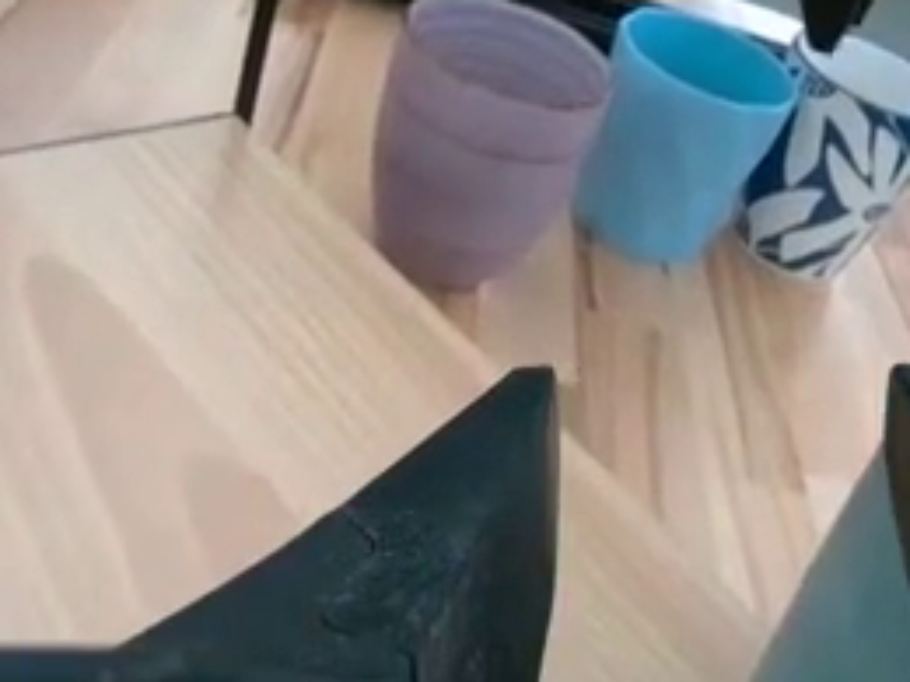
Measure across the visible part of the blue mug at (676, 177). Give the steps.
Physical span: about 12.1 cm
Edges: (656, 262), (715, 24)
Apparent span = sqrt((715 - 656)^2 + (262 - 24)^2) = 245 px
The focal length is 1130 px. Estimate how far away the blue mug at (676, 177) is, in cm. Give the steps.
Depth = focal length * physical span / apparent span = 1130 * 12.1 / 245 = 55.8 cm
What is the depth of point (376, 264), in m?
0.401
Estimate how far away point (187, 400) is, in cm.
32.8
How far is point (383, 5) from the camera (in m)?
0.686
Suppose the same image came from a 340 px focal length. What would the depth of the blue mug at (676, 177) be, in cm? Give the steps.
Depth = focal length * physical span / apparent span = 340 * 12.1 / 245 = 16.8 cm
